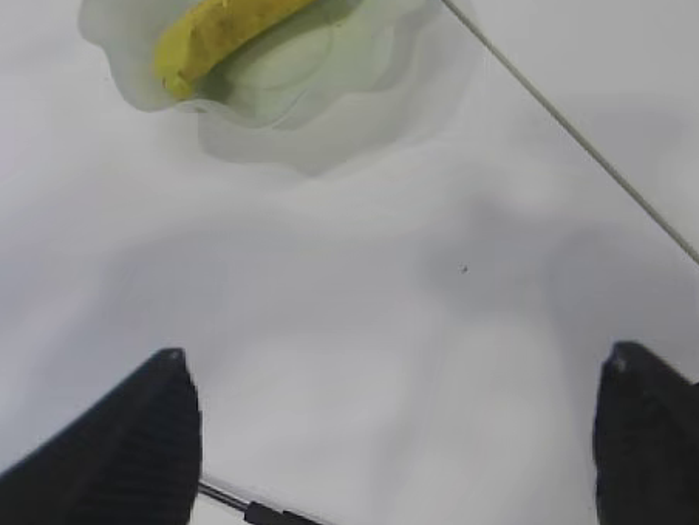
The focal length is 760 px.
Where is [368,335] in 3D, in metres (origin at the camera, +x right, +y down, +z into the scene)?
(0.011, 0.042, 0.442)

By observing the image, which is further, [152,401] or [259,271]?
[259,271]

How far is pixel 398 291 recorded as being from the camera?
0.452m

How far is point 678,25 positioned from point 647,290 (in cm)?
20.6

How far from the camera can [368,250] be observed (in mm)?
465

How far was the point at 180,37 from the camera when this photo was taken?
0.477m

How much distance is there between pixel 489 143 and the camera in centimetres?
48.8

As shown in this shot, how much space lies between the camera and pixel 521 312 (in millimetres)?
439

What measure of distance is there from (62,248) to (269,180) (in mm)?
132

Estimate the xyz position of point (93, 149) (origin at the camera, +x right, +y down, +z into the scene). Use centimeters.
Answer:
(-16.9, -7.5, 51.3)

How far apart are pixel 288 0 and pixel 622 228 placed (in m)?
0.265

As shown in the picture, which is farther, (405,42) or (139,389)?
(405,42)

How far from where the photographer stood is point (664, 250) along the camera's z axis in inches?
17.54

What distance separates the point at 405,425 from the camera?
41.9 centimetres

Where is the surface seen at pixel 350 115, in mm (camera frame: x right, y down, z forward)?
(0, -99, 508)

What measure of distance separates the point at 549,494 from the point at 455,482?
0.049 m

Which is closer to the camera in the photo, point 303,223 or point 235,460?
point 235,460

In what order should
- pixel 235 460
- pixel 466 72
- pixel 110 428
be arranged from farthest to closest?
pixel 466 72
pixel 235 460
pixel 110 428

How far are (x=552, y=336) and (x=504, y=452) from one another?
7.1 centimetres

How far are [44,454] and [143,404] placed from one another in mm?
14

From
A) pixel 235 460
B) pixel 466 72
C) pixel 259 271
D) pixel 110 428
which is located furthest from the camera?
pixel 466 72

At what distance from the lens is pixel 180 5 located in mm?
536

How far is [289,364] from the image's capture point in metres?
0.440
